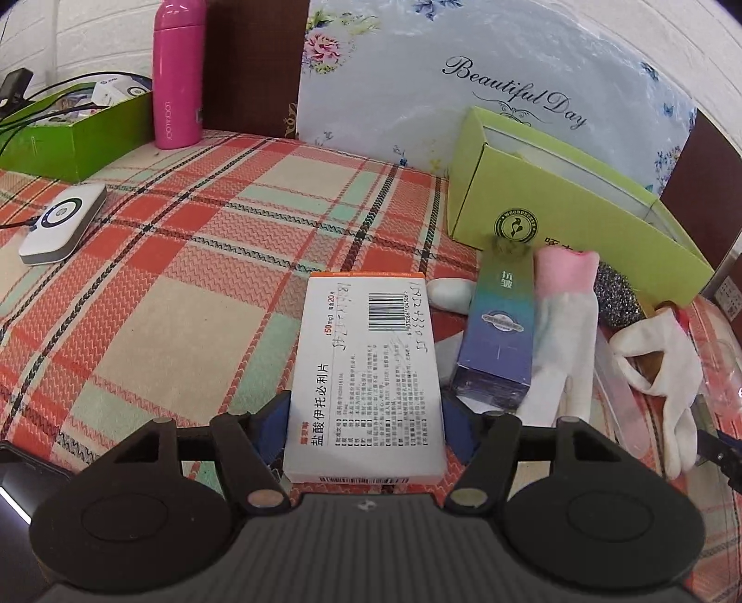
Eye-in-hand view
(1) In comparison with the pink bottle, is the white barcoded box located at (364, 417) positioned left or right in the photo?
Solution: right
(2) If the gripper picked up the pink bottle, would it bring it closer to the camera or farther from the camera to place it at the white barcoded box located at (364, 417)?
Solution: closer
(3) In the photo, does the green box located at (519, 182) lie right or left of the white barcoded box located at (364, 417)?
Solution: right
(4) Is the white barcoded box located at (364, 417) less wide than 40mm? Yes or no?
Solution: no
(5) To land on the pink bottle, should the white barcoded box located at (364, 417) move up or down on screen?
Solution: up
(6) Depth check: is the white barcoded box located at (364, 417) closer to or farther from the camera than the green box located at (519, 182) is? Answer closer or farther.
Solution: closer
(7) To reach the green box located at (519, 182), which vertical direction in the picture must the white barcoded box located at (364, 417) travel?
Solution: up
